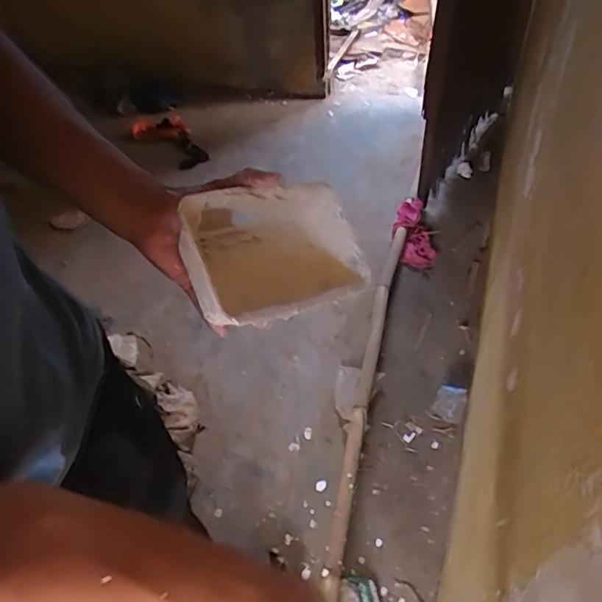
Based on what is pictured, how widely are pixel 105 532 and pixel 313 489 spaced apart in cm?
93.7

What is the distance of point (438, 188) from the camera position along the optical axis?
1.835 metres

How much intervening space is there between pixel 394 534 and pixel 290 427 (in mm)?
364

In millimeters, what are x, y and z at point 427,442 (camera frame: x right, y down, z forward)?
(322, 361, 1340)

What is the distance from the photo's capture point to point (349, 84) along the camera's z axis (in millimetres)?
2535

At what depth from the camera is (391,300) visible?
5.451 feet

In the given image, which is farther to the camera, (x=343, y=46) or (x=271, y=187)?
(x=343, y=46)

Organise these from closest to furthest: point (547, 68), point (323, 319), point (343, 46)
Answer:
point (547, 68)
point (323, 319)
point (343, 46)

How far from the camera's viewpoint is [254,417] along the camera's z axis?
1416 millimetres

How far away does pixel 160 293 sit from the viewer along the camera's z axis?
5.598 feet

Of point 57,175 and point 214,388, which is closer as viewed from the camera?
point 57,175

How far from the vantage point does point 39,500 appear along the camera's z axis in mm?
387

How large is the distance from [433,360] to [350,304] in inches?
11.31

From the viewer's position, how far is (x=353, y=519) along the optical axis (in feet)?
4.091

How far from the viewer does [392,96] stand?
95.19 inches

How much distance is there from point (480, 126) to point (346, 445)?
1.566 meters

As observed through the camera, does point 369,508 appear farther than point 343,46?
No

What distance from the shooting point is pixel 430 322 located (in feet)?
5.197

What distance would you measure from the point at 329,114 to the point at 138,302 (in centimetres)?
114.8

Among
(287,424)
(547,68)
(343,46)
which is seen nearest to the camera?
(547,68)

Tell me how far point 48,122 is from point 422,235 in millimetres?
1456

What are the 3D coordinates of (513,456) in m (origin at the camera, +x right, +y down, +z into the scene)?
(0.223, 0.163, 0.552)

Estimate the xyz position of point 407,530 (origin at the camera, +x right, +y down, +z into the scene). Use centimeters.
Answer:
(24.5, 52.9, 121.0)
